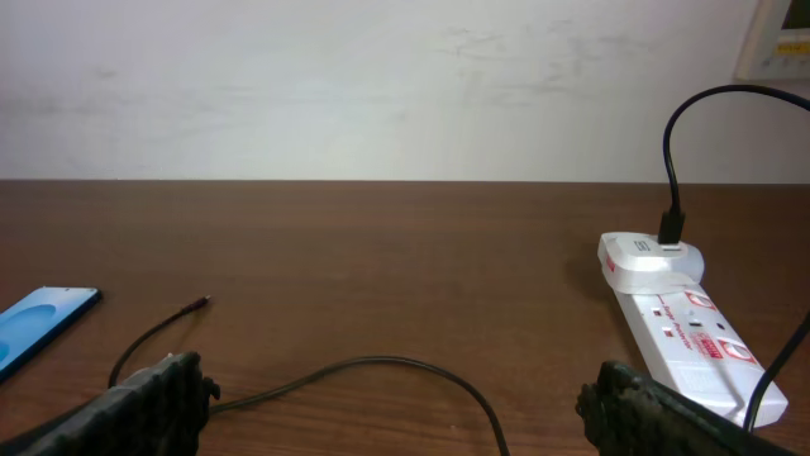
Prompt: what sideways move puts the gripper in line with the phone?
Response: Left by 33.8 cm

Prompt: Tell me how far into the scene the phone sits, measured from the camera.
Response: 37.3 cm

